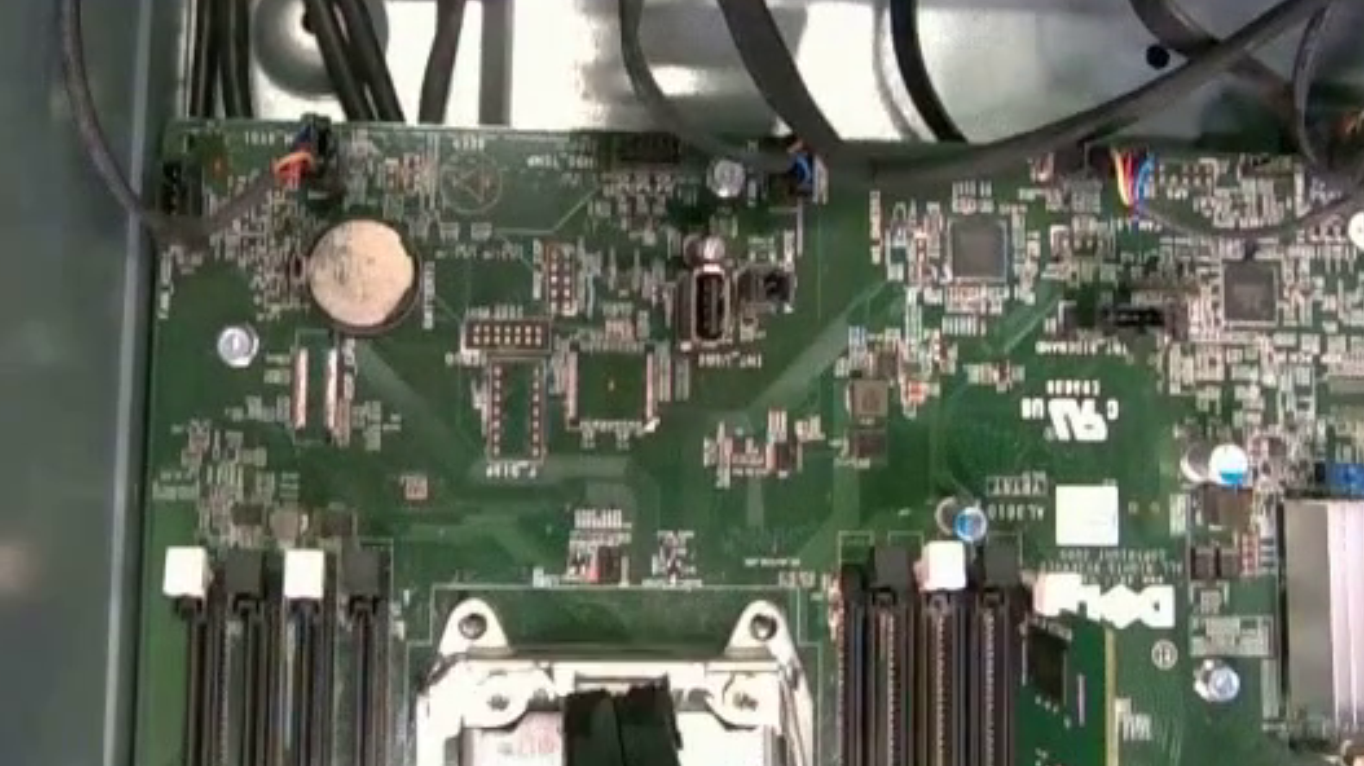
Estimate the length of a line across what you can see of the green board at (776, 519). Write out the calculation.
True span ≈ 22.7 cm
Edges: (146, 513), (1277, 525)
Apparent span = √((1277 - 146)² + (525 - 513)²) = 1131 px
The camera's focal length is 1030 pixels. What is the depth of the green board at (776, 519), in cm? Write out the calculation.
Distance from the camera = focal length · true span / apparent span = 1030 · 22.7 / 1131 = 20.7 cm
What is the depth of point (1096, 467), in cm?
20.7
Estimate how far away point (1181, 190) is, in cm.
21.2
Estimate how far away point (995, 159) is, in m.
0.20
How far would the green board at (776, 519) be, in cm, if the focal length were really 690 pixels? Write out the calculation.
Distance from the camera = focal length · true span / apparent span = 690 · 22.7 / 1131 = 13.8 cm
